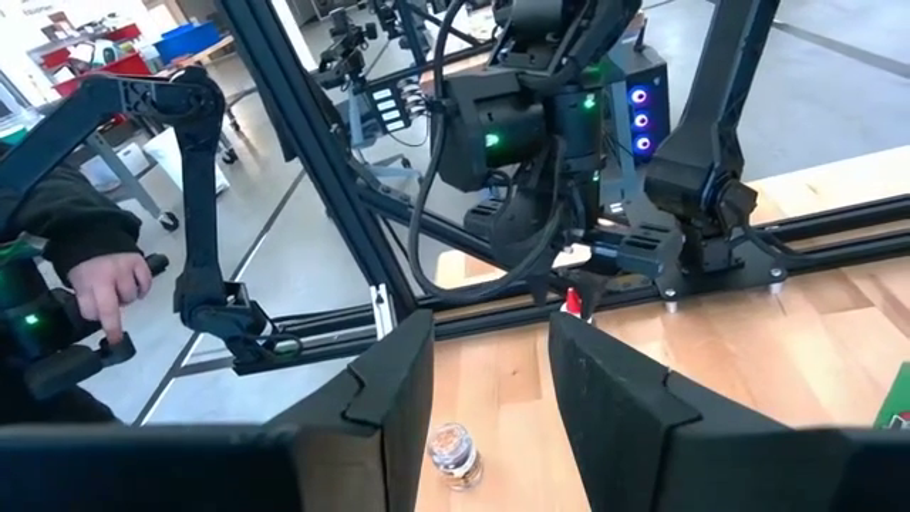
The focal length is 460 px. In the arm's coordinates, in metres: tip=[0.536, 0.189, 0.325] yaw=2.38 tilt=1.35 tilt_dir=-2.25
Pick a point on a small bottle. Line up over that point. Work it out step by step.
Small bottle: at (452, 454)
Where the gripper would land: below the picture
Offset right in the picture ≈ -0.114 m
Offset up in the picture ≈ 0.160 m
Picture right, in the arm's axes = (cos(yaw), sin(yaw)) = (cos(2.38), sin(2.38)) = (-0.724, 0.690)
Picture up, in the arm's axes = (-sin(yaw), cos(yaw)) = (-0.690, -0.724)
Move = offset right × picture right + offset up × picture up = -0.114 × (-0.724, 0.690) + 0.160 × (-0.690, -0.724) = (-0.028, -0.195) m
Goal = tip + move = (0.536, 0.189) + (-0.028, -0.195) = (0.508, -0.006) m
Distance to move = √((-0.028)² + (-0.195)²) = 0.197 m
Already lined up (within 0.02 m)? 0.197 ≥ 0.02, so no
